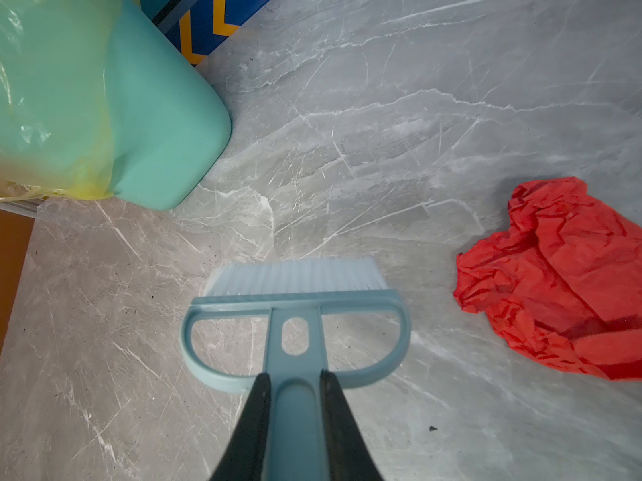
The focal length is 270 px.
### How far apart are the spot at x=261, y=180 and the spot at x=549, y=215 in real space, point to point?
approx 26.1 cm

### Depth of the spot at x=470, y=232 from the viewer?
Maybe 21.2 cm.

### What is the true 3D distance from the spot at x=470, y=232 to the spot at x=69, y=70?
I'd say 33.4 cm.

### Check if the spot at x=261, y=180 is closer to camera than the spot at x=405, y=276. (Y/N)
N

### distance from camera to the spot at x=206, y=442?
The camera is 26.2 cm from the spot at x=206, y=442.

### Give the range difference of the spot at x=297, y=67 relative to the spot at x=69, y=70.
By about 15.2 cm.

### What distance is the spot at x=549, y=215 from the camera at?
Somewhere near 17.9 cm.

